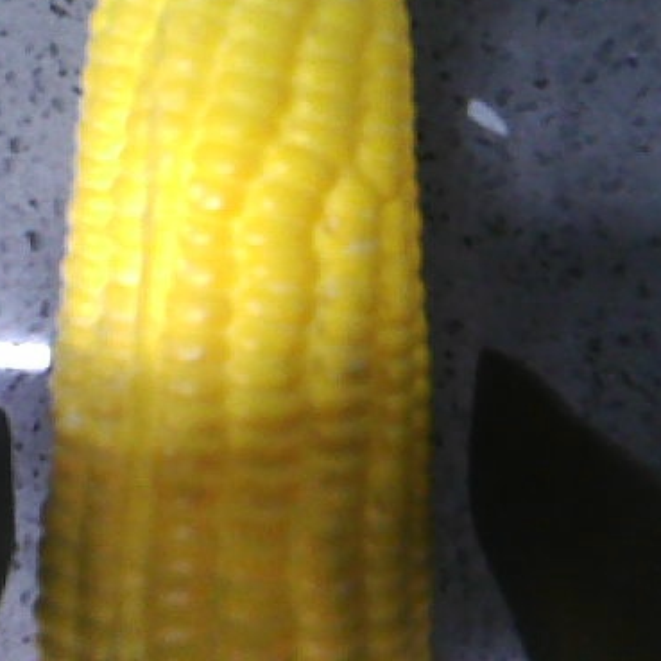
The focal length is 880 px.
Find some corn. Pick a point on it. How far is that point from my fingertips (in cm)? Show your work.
Where the fingertips would meet: at (251, 452), depth: about 11.7 cm
Corn: at (237, 513), depth: about 9.7 cm
Forward = object depth - fingertip depth = 9.7 - 11.7 = -2.0 cm
Right of the fingertips: about -0.2 cm
Down from the fingertips: about 0.1 cm
Total distance = sqrt(forward^2 + right^2 + down^2) = sqrt((-2.0)^2 + (-0.2)^2 + 0.1^2) = 2.0 cm
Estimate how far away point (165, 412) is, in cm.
10.0
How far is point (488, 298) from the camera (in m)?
0.142
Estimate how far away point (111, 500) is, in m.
0.101
